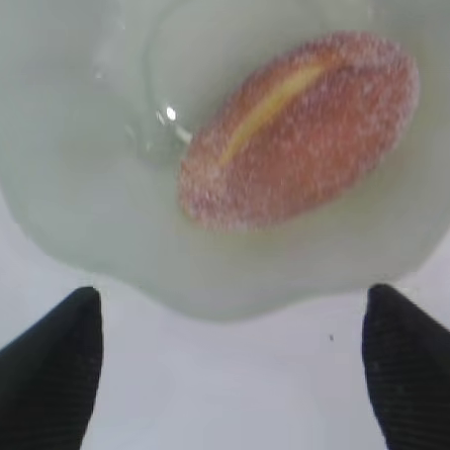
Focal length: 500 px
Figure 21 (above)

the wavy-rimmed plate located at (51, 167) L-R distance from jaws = Left by 3 inches.
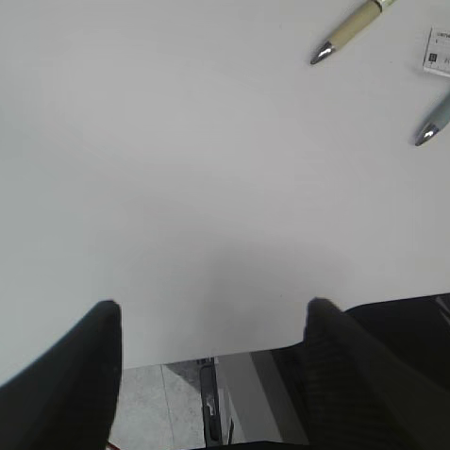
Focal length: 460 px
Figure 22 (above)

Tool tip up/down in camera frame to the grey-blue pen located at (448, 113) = Up.
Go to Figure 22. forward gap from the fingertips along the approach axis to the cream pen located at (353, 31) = 9 inches.
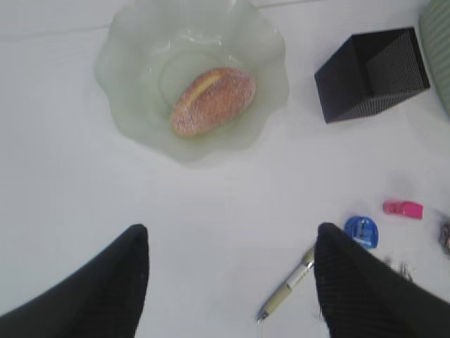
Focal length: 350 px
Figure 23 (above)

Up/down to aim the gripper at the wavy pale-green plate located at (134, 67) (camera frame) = Up.
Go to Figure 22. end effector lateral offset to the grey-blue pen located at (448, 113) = Right by 6 inches.
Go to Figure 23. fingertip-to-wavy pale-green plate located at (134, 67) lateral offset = Left by 4 inches.
